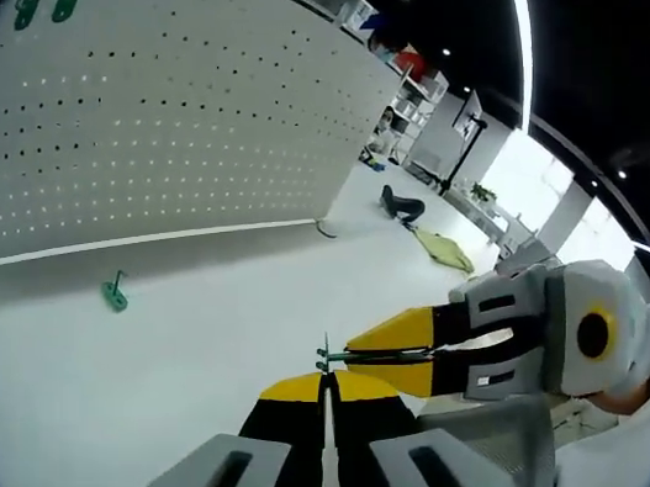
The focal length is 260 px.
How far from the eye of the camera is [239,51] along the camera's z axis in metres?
0.234

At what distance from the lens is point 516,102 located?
11.255 feet

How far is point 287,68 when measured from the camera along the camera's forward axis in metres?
0.291

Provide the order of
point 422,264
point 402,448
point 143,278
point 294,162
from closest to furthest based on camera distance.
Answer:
point 402,448 → point 143,278 → point 294,162 → point 422,264

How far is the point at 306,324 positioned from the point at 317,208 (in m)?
0.290

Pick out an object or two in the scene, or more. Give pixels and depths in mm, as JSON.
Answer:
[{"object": "perforated mounting plate", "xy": [156, 109], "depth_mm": 220}, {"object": "white table", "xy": [168, 355], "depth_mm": 223}]

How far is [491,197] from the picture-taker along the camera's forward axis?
324.9cm

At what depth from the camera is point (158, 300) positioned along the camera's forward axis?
0.878 feet

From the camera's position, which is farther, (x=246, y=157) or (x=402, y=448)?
(x=246, y=157)

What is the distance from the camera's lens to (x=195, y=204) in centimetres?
35.1

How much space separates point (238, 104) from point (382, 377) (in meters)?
0.332

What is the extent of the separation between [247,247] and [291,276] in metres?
0.090

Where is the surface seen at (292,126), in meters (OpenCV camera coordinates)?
(-0.049, -0.181, 0.373)

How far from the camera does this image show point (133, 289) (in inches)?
10.14

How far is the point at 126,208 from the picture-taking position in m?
0.272

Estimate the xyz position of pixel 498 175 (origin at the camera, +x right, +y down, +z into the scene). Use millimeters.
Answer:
(3675, -1454, 4495)

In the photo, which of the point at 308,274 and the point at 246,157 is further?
the point at 308,274

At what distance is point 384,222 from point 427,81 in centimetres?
466.3
